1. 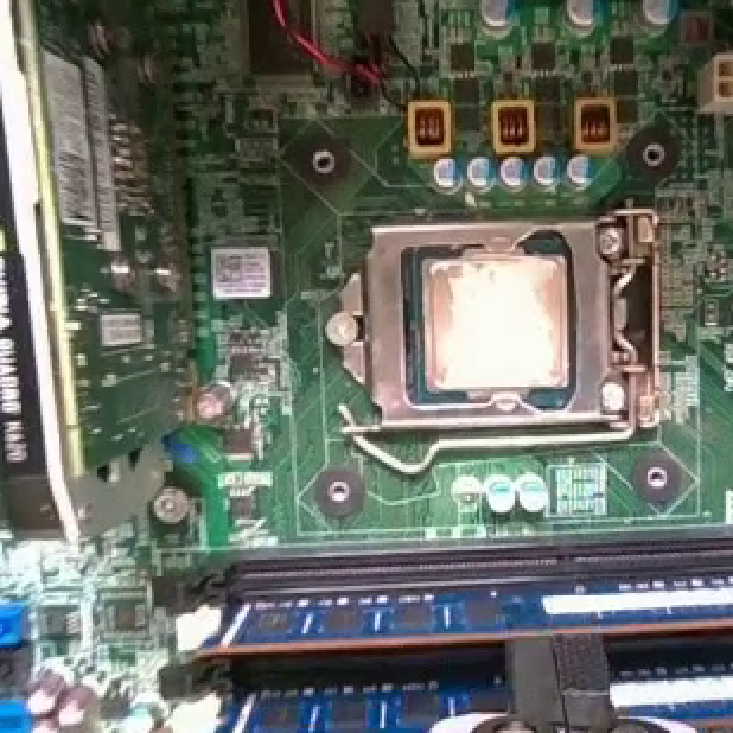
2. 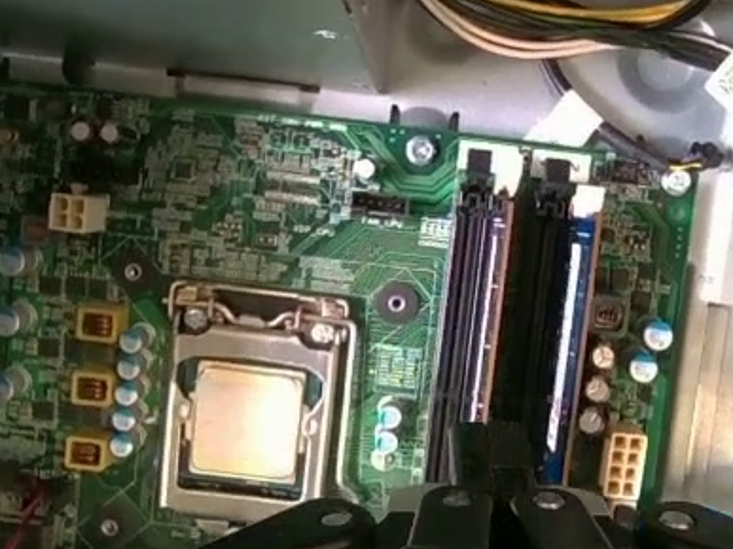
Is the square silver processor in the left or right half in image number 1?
Right

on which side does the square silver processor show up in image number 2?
Left

